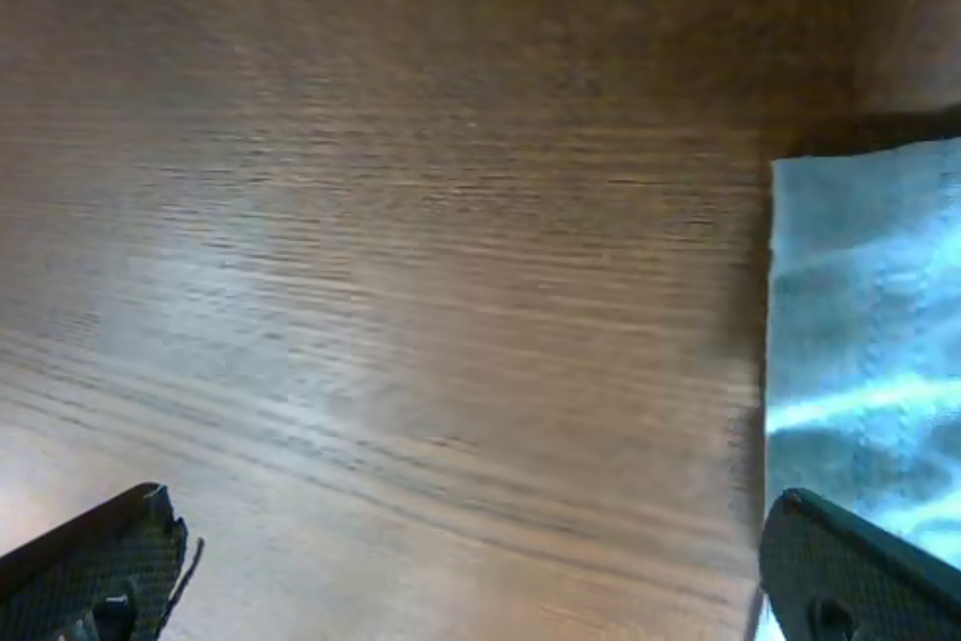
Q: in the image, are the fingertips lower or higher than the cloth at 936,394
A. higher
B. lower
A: B
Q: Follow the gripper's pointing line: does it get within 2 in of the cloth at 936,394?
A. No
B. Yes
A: A
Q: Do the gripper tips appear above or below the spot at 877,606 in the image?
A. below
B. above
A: B
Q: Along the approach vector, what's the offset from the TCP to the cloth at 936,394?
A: 11 mm
